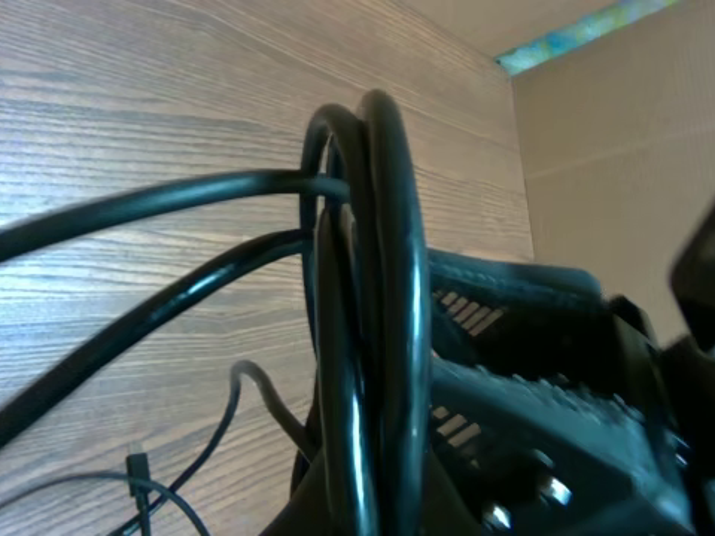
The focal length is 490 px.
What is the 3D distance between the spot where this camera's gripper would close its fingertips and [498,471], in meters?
0.050

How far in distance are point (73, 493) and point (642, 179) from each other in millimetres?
845

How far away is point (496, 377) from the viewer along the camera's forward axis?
12.4 centimetres

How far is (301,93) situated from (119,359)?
0.341 meters

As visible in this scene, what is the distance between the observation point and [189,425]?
16.39 inches

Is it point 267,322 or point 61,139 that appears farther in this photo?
point 267,322

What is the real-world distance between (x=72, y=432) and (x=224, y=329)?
13.9 centimetres

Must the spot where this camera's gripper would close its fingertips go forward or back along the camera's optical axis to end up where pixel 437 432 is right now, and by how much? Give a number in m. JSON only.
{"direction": "forward", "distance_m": 0.034}

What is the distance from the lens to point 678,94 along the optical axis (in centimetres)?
73.0

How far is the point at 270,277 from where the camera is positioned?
49.2 centimetres

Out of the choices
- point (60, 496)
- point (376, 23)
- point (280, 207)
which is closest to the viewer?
point (60, 496)

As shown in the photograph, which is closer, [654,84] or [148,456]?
[148,456]

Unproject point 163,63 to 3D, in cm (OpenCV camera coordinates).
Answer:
(-17.5, -18.5, 44.6)

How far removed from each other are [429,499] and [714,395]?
0.120m

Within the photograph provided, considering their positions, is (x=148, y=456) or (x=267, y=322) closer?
(x=148, y=456)

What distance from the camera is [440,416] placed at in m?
0.126

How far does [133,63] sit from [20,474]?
329 mm

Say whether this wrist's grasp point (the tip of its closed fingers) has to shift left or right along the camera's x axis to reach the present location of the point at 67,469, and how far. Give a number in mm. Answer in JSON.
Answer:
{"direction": "left", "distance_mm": 210}

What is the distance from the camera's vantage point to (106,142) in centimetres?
40.3

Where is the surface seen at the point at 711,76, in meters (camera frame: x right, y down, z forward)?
(0.540, -0.292, 0.699)

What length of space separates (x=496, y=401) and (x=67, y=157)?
1.266 feet

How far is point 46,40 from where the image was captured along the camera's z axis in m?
0.384

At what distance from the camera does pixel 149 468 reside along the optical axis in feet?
1.279

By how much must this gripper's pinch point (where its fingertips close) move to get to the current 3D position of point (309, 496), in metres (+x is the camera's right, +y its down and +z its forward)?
(-0.011, -0.004, -0.032)

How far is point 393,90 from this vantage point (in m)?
0.674

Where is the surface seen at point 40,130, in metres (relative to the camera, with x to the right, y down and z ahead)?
(-0.235, -0.103, 0.372)

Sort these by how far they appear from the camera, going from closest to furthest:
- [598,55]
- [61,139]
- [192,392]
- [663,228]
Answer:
[61,139], [192,392], [663,228], [598,55]
